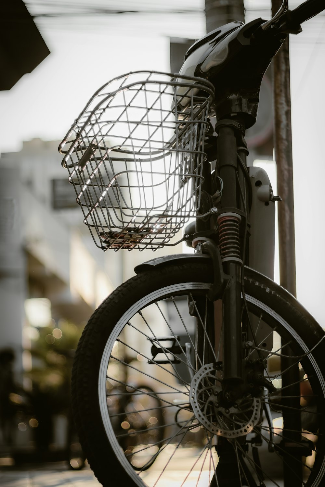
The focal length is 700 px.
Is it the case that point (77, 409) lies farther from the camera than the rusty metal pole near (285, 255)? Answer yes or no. No
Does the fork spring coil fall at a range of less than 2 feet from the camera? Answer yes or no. No
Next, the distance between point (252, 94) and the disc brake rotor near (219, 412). About 2.2 feet
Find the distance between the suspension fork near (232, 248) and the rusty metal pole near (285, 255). About 1.8 feet
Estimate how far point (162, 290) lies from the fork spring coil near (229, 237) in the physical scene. About 0.6 feet
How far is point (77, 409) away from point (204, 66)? About 2.5 feet
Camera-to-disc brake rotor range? About 4.4 feet
